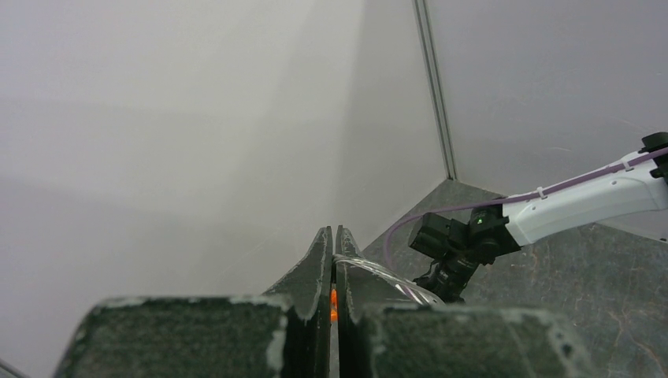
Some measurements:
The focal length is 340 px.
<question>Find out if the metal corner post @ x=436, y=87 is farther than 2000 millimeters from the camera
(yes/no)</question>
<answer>No.</answer>
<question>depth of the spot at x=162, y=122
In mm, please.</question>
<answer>Approximately 657 millimeters.</answer>
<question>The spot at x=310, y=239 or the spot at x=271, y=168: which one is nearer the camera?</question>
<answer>The spot at x=271, y=168 is closer to the camera.</answer>
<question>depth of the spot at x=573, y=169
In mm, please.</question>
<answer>The depth is 889 millimeters.</answer>
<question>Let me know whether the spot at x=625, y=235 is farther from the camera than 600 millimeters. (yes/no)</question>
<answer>Yes.</answer>
